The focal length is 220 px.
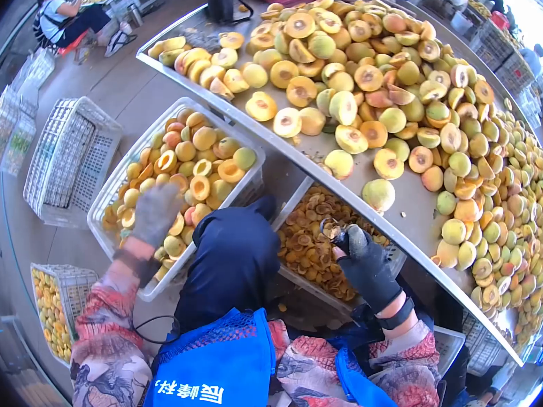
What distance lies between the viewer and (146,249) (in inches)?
11.69

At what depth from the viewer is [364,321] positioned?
0.293 meters

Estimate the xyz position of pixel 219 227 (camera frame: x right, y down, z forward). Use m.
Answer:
(-0.078, 0.037, 0.316)

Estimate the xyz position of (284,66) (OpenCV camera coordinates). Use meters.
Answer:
(0.027, -0.288, 0.386)

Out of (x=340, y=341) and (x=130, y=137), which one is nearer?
(x=340, y=341)

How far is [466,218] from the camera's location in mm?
327

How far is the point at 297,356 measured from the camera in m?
0.219

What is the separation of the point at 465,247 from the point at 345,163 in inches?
13.30

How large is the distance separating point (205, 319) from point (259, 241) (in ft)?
0.552

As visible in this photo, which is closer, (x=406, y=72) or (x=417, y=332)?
(x=417, y=332)

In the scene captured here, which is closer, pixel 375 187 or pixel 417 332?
pixel 417 332

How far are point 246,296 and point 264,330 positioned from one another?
11.1 centimetres

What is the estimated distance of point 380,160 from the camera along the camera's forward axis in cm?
36.7

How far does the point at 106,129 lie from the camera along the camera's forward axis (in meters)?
0.831

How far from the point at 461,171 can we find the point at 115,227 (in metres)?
0.971

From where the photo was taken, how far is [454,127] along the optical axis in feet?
1.025

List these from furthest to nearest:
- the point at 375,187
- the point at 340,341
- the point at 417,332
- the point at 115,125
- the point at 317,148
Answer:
the point at 115,125, the point at 317,148, the point at 375,187, the point at 340,341, the point at 417,332

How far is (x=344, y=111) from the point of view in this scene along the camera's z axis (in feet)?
1.159

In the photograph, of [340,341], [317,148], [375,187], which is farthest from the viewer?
[317,148]

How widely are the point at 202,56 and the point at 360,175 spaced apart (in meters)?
0.459

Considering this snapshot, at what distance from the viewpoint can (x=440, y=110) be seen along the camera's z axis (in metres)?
0.315

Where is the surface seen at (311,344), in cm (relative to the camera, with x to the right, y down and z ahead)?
(5.7, 21.0, 26.2)

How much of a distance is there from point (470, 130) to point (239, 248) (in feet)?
1.869
